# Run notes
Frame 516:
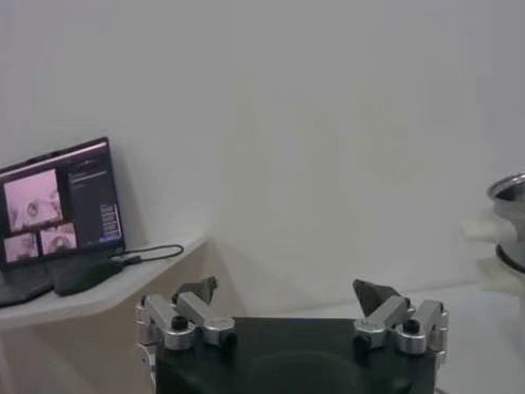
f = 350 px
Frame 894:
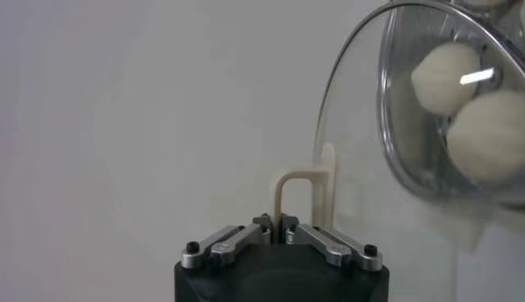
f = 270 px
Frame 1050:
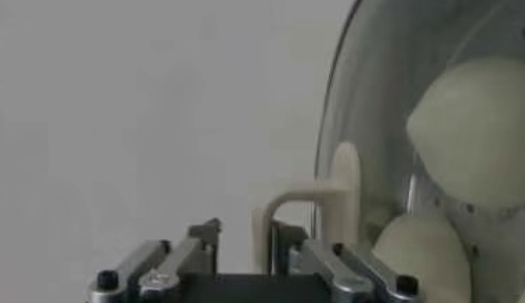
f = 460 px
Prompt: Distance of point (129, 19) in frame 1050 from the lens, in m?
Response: 0.483

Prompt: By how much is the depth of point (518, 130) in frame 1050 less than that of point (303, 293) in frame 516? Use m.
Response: 0.528

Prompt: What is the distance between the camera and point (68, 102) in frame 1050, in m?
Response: 0.488

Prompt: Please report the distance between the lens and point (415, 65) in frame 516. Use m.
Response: 0.640

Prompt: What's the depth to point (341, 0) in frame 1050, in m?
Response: 0.497

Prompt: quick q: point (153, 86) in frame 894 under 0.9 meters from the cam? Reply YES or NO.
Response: YES

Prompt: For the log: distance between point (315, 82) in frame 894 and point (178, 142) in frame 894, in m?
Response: 0.304

